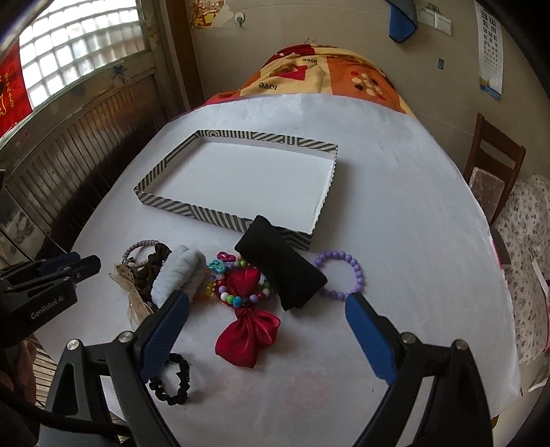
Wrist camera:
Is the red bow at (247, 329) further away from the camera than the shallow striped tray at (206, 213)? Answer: No.
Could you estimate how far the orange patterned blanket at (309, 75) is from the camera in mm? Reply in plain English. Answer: It's about 483 mm away.
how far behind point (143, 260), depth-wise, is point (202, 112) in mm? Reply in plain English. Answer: 226 mm.
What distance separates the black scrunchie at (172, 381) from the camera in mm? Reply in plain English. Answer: The camera is 179 mm from the black scrunchie at (172, 381).
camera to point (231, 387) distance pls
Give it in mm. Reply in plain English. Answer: It's roughly 178 mm from the lens.
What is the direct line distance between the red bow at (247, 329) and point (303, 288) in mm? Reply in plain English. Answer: About 71 mm apart.
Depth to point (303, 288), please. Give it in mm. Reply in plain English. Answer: 206 mm, roughly.
